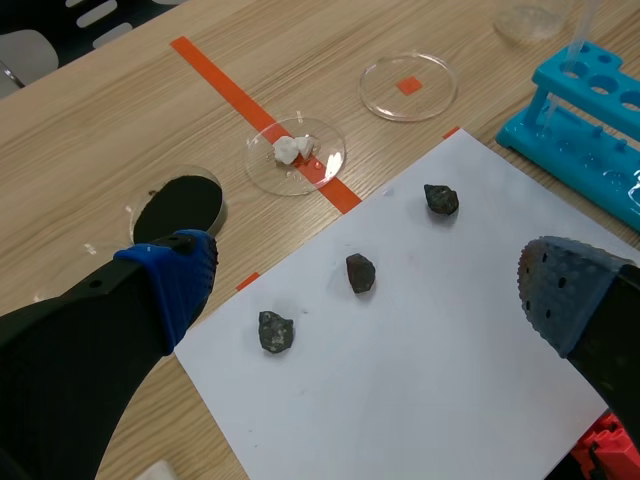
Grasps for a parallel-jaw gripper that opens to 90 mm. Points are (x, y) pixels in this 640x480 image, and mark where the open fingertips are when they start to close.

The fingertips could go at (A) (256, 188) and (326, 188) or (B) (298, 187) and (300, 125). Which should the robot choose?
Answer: B

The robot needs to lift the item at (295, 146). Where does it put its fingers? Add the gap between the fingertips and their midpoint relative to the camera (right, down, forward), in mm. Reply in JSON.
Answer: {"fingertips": [[260, 156], [327, 152]], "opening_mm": 59, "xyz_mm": [-26, -82, 347]}

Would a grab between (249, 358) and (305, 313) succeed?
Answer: Yes

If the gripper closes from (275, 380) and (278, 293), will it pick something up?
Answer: Yes

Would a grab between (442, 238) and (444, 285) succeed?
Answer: No

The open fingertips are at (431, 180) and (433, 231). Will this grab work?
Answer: Yes

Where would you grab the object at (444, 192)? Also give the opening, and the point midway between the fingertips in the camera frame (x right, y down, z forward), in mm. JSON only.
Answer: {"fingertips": [[439, 227], [440, 184]], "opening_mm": 41, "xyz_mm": [90, -33, 305]}

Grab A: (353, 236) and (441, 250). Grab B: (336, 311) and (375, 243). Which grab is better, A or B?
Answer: B

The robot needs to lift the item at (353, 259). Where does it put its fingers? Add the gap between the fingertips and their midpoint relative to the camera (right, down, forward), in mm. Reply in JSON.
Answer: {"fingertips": [[332, 278], [389, 274]], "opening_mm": 41, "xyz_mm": [27, 21, 284]}

